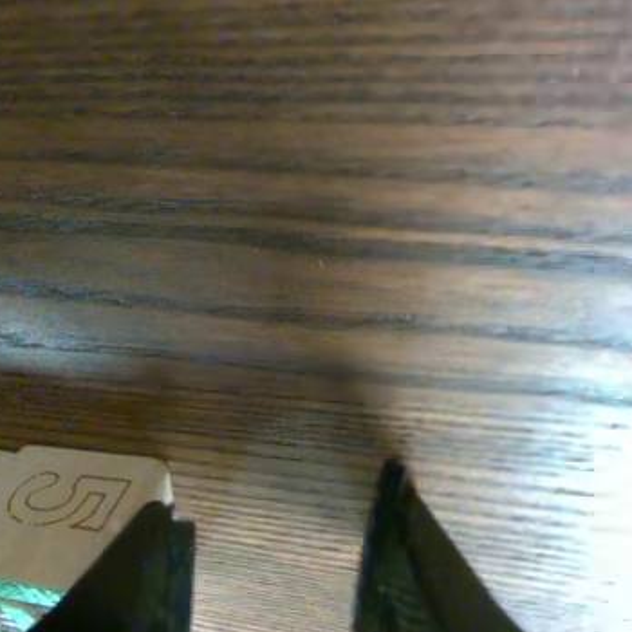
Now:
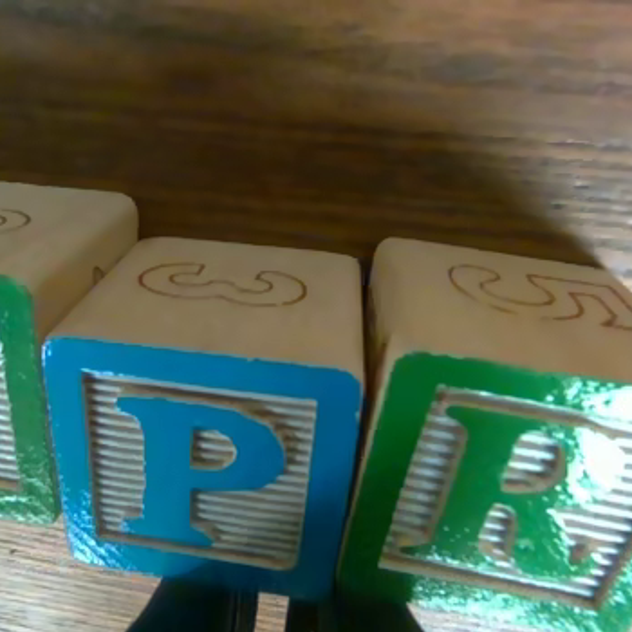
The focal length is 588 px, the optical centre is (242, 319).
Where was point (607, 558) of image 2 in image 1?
out of view
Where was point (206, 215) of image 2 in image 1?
out of view
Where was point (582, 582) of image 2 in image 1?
out of view
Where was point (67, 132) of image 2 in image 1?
out of view
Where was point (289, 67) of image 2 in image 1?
out of view
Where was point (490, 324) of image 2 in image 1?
out of view
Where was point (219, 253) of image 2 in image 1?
out of view
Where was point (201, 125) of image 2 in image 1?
out of view
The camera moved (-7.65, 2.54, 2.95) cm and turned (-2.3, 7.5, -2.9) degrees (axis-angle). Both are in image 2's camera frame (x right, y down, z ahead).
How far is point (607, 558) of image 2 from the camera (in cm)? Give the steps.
Same point in image 1: out of view, so can't triangulate
Estimated depth ≈ 5.8 cm
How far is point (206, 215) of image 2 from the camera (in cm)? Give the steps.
Same point in image 1: out of view, so can't triangulate
Estimated depth ≈ 7.9 cm
